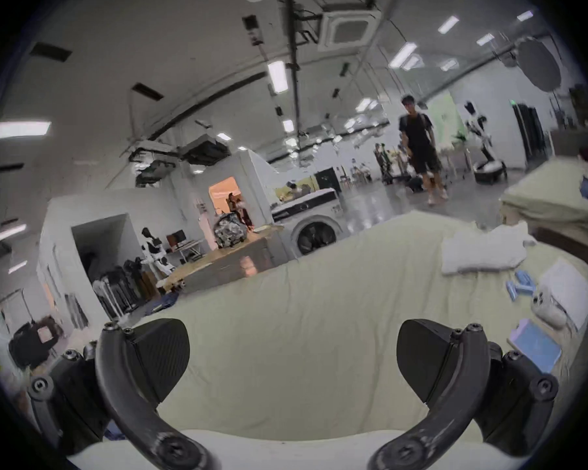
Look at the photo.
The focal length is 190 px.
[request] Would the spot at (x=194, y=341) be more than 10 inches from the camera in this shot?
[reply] yes
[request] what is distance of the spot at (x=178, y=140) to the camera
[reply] ~5110 millimetres
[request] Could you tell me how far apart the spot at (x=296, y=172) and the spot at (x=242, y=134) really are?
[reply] ~3105 millimetres
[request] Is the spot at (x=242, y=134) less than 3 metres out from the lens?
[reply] no
